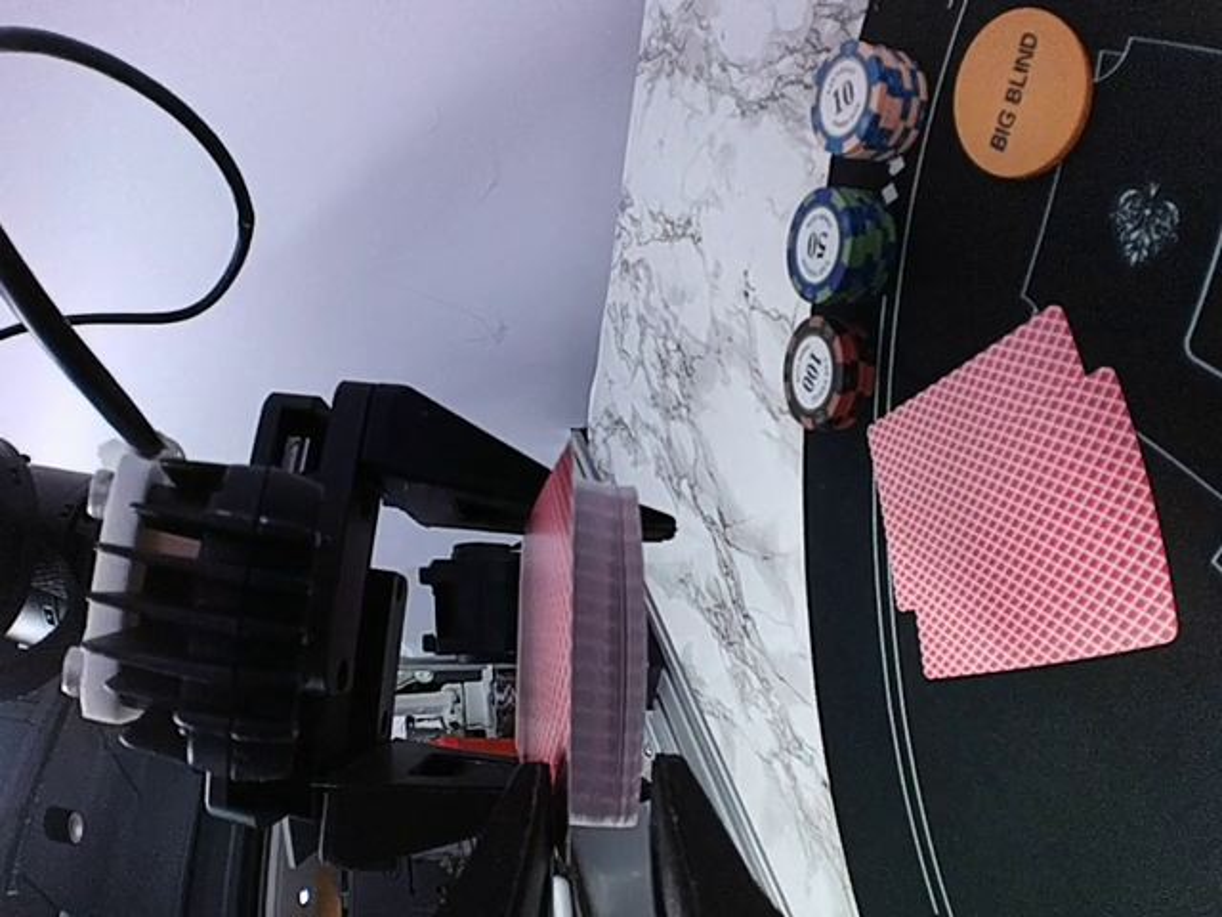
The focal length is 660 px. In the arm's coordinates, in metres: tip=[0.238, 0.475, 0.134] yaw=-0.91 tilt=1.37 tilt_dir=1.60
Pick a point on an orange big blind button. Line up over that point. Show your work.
Orange big blind button: at (1024, 85)
Going straight down, the gripper lands at: (1076, 684)
Error right in the picture ≈ 0.020 m (as if seen from straight overhead; perspective puts the point's pixel left of the landing spot)
Error up in the picture ≈ 0.149 m
Picture right, in the arm's axes = (cos(yaw), sin(yaw)) = (cos(-0.91), sin(-0.91)) = (0.614, -0.790)
Picture up, in the arm's axes = (-sin(yaw), cos(yaw)) = (0.790, 0.614)
Move = error right × picture right + error up × picture up = 0.020 × (0.614, -0.790) + 0.149 × (0.790, 0.614) = (0.130, 0.076) m
New position = tip + move = (0.238, 0.475) + (0.130, 0.076) = (0.368, 0.551) m
Length of the move = √(0.130² + 0.076²) = 0.151 m
Lined up before the move (within 0.02 m)? 0.151 ≥ 0.02, so no
